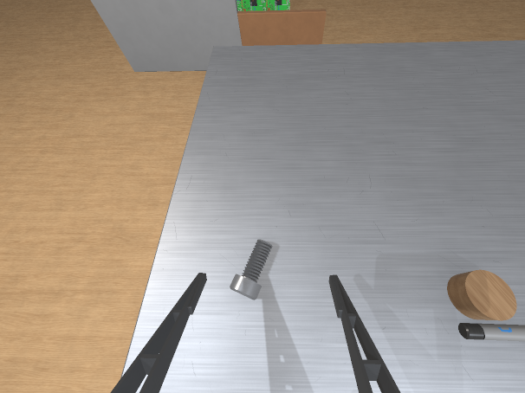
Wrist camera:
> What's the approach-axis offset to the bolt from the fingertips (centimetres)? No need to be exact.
Around 4 cm.
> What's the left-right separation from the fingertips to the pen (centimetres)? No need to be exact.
Right 18 cm.
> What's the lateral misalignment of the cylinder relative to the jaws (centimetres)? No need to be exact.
Right 16 cm.
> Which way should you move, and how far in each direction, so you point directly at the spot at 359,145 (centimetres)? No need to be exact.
Right 10 cm, then up 5 cm.
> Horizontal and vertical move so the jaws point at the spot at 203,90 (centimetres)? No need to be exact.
Left 11 cm, then up 11 cm.
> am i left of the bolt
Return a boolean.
False
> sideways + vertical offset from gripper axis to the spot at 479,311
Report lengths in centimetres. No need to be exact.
Right 16 cm, then down 5 cm.
